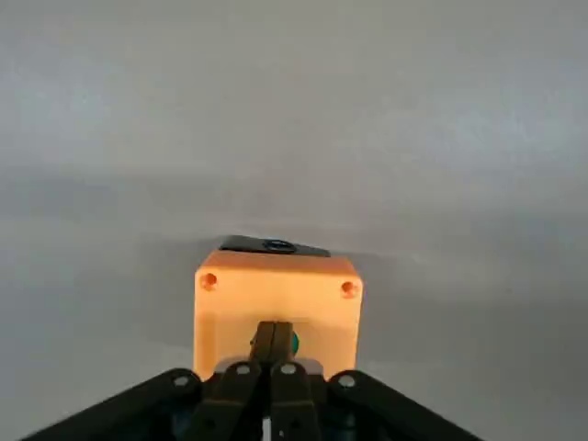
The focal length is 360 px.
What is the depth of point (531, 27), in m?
0.22
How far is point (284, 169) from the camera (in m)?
0.23
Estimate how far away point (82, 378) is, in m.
0.25
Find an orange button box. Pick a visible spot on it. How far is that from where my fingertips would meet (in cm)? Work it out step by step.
Where the fingertips would meet: pixel (276, 341), depth ≈ 15.6 cm
Orange button box: pixel (221, 304), depth ≈ 16.1 cm
Forward = object depth − fingertip depth = 16.1 − 15.6 = 0.5 cm
Right of the fingertips ≈ -2.5 cm
Down from the fingertips ≈ -1.5 cm
Straight-line distance = √(forward² + right² + down²) = √(0.5² + (-2.5)² + (-1.5)²) = 3.0 cm
